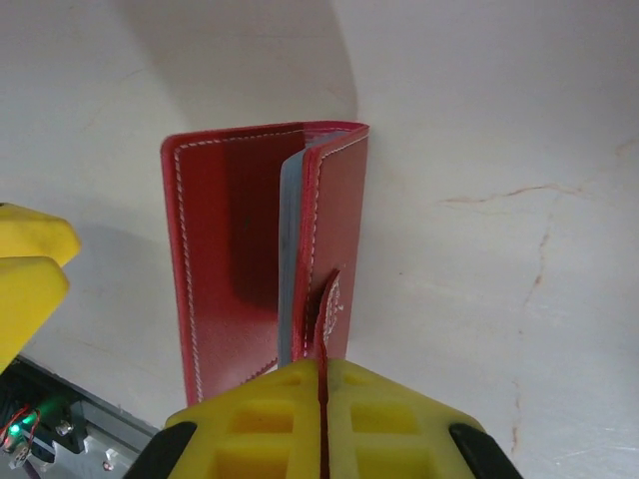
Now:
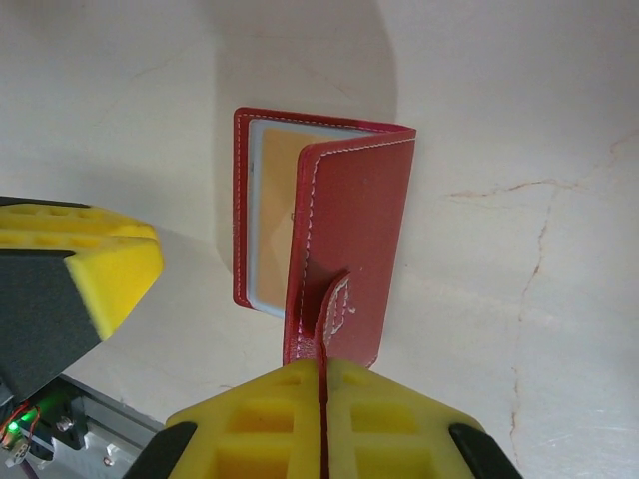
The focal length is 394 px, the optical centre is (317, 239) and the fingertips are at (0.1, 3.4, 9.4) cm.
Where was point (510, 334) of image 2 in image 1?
[511, 345]
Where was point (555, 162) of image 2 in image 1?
[556, 166]
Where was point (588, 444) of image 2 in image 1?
[594, 463]
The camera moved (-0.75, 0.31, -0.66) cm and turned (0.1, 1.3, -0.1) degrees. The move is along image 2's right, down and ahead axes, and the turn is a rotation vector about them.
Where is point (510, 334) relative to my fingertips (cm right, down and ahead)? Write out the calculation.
In image 1: (511, 345)
Lens distortion: small
Corrected for the turn = (511, 345) rotated by (-0.1, -1.3, 0.1) degrees = (500, 345)
Parallax in y = 345 - 334 = 11 px
Pixels from centre = 345 - 239 = 106 px
Depth = (focal length * move down - pixels from centre * move ahead) / parallax = (394 * 0.31 - 106 * (-0.66)) / 11 = (122.14 - (-69.96)) / 11 = 192.1 / 11 = 17.5 cm
Right of the camera ≈ 8.7 cm
Down from the camera ≈ 4.3 cm
From the fingertips = (right, down, depth) - fingertips = (8.7, 4.3, 17.5) - (0.1, 3.4, 9.4) = (8.6, 0.9, 8.1) cm
If I closed now, would that point be between the fingertips? no
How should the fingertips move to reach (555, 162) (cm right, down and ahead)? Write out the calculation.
In image 1: (556, 166)
Lens distortion: small
Corrected for the turn = (556, 166) rotated by (-0.1, -1.3, 0.1) degrees = (544, 168)
Parallax in x = 544 - 555 = -11 px
Pixels from centre = 544 - 317 = 227 px
Depth = (focal length * move right - pixels from centre * move ahead) / parallax = (394 * (-0.75) - 227 * (-0.66)) / (-11) = (-295.5 - (-149.82)) / (-11) = -145.68 / (-11) = 13.2 cm
Right of the camera = (x - centre x) * depth / focal length = (555 - 317) * 13.2 / 394 = 8.0 cm
Down from the camera = (y - centre y) * depth / focal length = (162 - 239) * 13.2 / 394 = -2.6 cm
From the fingertips = (right, down, depth) - fingertips = (8.0, -2.6, 13.2) - (0.1, 3.4, 9.4) = (7.9, -6.0, 3.8) cm
If I closed now, would that point be between the fingertips? no
